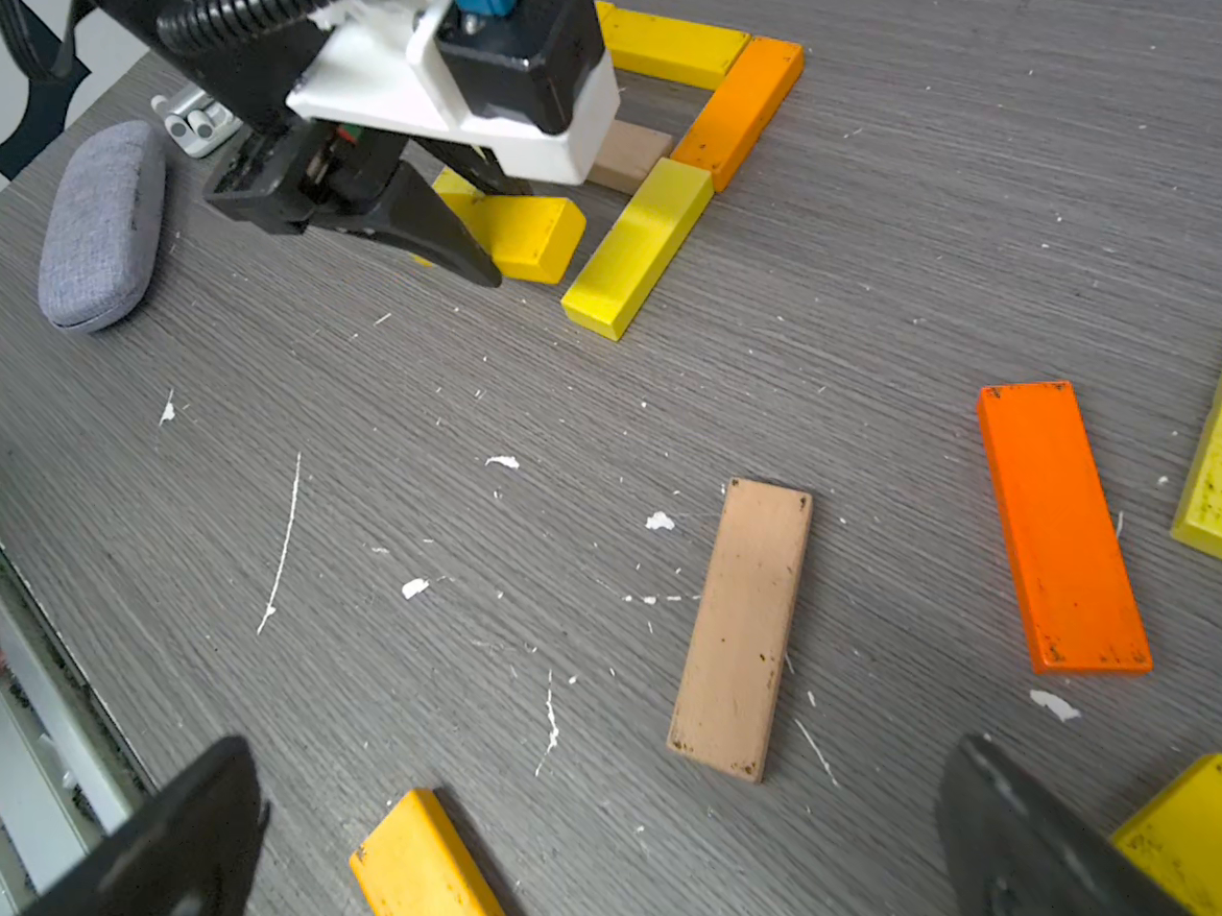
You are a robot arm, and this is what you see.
Set the gripper width for the orange-yellow block at pixel 1083,621: how wide is it? Just about 33 mm.
